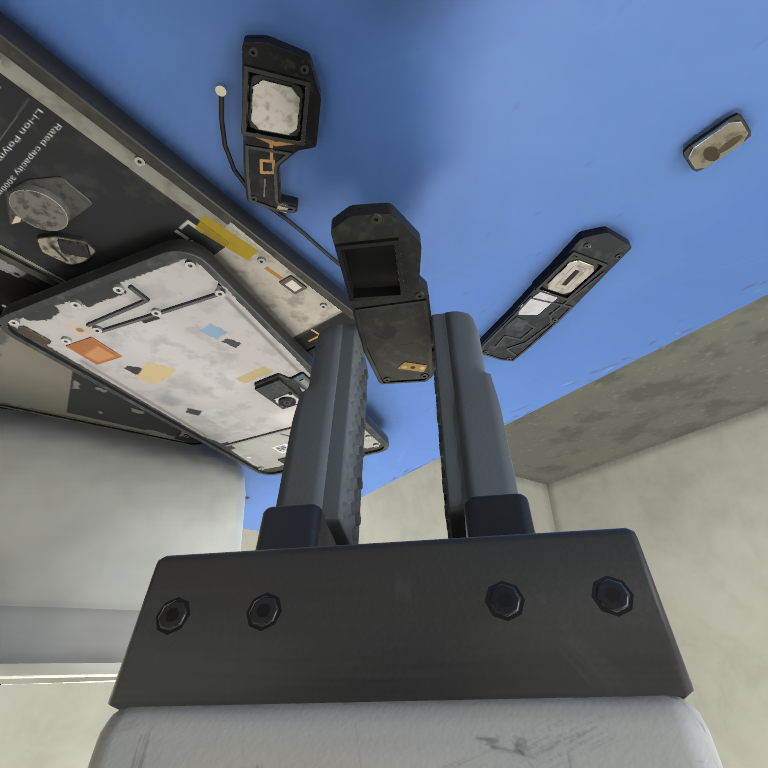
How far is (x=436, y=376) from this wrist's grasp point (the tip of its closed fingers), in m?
0.02

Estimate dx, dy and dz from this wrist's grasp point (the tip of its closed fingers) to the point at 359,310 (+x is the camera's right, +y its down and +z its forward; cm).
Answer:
(-0.9, -0.7, -1.3)

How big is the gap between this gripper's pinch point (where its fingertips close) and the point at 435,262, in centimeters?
4.8

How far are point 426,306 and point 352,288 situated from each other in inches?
0.71

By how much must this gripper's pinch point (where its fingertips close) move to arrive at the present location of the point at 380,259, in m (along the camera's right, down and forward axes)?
(-0.004, -0.016, -0.023)

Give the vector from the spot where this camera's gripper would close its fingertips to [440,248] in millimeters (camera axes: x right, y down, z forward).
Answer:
(15, -33, 30)

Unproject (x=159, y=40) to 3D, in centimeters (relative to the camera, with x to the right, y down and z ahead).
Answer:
(-4.8, -7.4, 10.6)

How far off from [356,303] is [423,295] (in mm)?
16

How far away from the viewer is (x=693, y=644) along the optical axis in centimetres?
191.2

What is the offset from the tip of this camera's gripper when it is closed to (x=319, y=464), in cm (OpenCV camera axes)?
(-1.6, 2.6, -3.6)

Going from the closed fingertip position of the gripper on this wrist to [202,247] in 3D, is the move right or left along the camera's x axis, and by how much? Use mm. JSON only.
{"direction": "left", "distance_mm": 56}

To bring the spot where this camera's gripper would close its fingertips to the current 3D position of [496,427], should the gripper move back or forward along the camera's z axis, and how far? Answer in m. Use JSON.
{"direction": "back", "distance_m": 0.036}

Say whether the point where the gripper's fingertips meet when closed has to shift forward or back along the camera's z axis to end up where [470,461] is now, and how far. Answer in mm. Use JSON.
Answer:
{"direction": "back", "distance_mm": 41}

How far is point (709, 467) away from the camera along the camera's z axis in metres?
2.04

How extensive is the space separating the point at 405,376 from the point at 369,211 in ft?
0.20

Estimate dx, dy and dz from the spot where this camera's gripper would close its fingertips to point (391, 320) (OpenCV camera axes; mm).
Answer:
(-2, -5, -8)

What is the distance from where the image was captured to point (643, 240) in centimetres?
15.9

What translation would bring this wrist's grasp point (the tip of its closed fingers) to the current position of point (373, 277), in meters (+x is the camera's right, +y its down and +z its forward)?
(-0.006, -0.013, -0.018)

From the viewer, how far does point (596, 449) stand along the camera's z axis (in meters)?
2.27

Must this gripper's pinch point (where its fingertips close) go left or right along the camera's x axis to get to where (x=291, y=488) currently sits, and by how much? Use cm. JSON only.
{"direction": "left", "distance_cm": 2.1}
